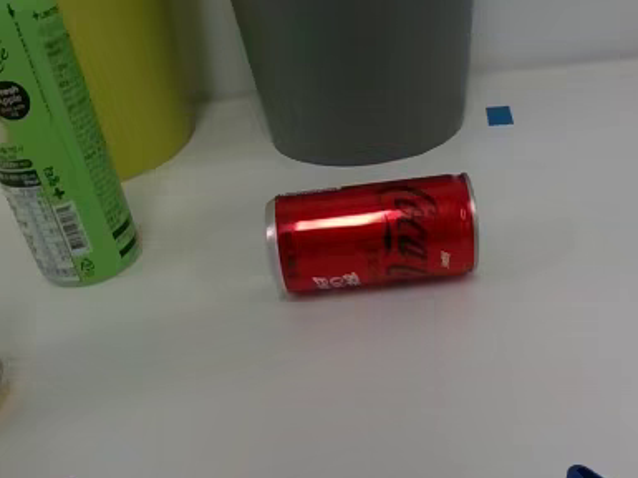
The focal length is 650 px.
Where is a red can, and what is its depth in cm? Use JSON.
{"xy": [428, 226], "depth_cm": 31.9}
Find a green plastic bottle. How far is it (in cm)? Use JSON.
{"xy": [4, 42], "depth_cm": 30.8}
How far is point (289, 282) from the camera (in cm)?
33.7
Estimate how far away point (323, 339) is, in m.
0.323
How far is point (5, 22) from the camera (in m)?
0.305
